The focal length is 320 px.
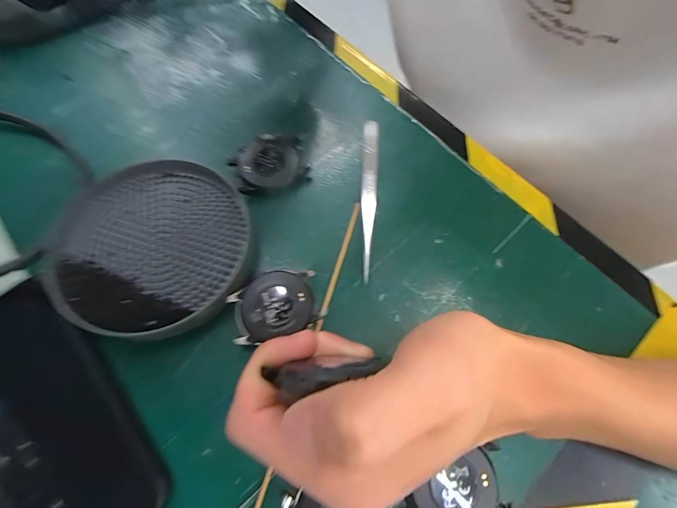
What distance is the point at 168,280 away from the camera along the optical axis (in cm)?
19.3

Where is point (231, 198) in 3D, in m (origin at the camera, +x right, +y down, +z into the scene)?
(-0.071, -0.037, 0.216)

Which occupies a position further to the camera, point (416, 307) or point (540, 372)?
point (416, 307)

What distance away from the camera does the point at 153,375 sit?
0.587ft

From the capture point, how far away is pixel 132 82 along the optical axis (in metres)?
0.262

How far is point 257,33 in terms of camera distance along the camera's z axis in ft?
0.964

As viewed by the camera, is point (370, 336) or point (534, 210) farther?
point (534, 210)

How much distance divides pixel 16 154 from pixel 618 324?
0.413m

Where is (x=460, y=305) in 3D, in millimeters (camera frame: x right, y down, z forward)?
(75, 31, 198)

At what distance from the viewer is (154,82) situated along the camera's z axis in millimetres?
266

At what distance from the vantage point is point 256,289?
0.624 ft

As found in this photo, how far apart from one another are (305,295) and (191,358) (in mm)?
74

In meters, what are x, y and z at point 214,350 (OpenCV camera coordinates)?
(-0.072, 0.056, 0.187)

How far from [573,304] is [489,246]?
59 millimetres

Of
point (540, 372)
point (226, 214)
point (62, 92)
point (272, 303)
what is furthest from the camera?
point (62, 92)

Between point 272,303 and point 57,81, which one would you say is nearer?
point 272,303

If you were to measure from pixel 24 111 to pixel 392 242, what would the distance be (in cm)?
30.3

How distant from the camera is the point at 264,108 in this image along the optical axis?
0.263 meters

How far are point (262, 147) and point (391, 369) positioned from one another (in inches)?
7.42

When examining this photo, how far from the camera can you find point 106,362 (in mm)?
183

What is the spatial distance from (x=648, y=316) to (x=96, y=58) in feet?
1.465

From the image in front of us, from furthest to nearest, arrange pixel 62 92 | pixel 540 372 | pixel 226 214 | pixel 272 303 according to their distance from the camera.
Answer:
pixel 62 92 → pixel 226 214 → pixel 272 303 → pixel 540 372

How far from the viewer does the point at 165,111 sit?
0.254m
